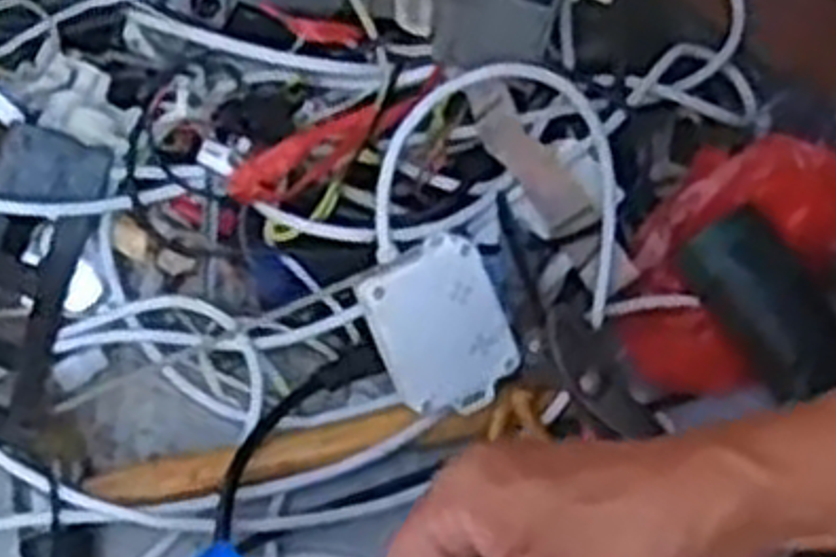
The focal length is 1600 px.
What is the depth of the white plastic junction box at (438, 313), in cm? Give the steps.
Edges: (407, 252), (478, 404)
Physical size ≈ 9.0 cm
Size in the image = √((478 − 407)² + (404 − 252)²) = 168 px
Depth = focal length × physical size ÷ size in the image = 1600 × 9.0 ÷ 168 = 85.7 cm
